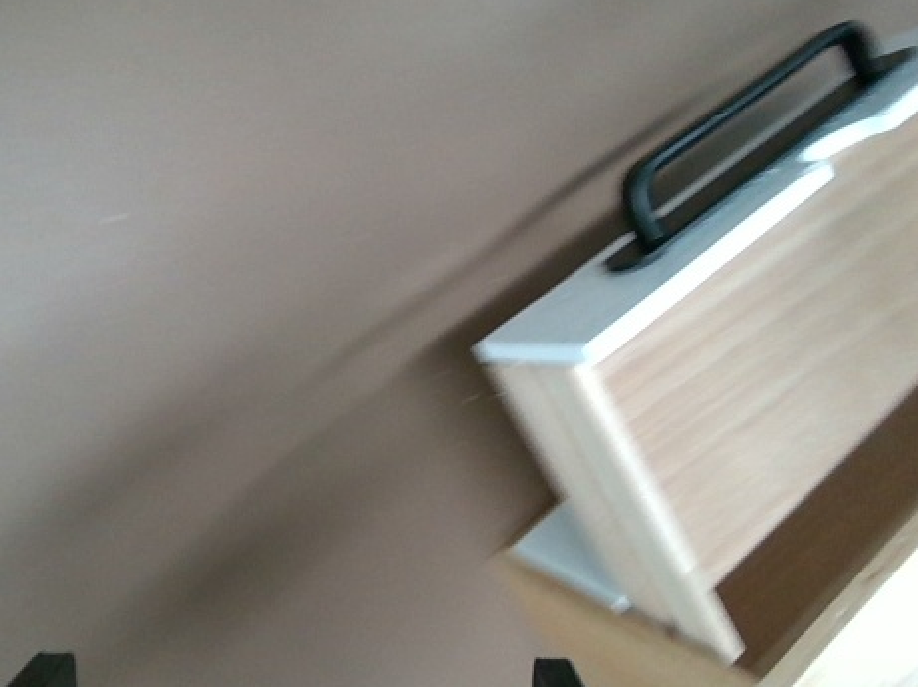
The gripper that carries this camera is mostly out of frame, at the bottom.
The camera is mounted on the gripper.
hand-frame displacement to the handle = right by 28 centimetres, then up by 23 centimetres, then forward by 27 centimetres
